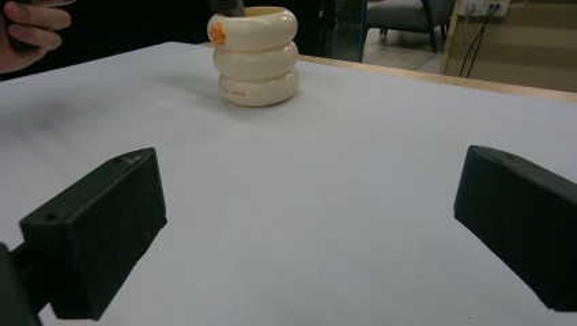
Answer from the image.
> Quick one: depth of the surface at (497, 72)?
I'd say 1295 millimetres.
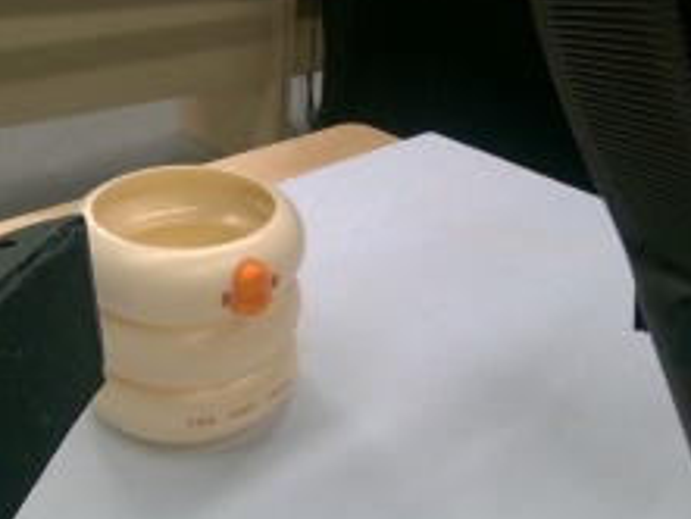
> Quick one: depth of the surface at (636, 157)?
I'd say 171 millimetres.
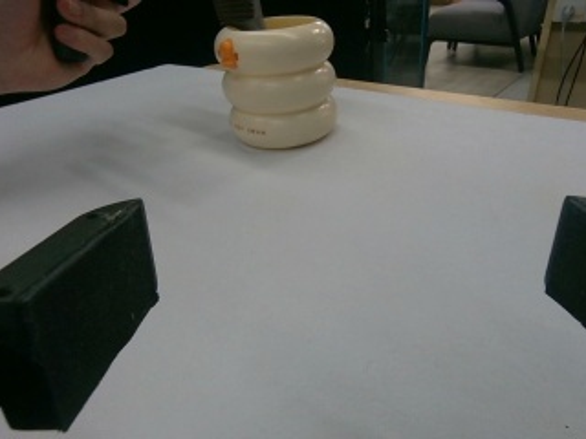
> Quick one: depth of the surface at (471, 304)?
I'd say 186 millimetres.
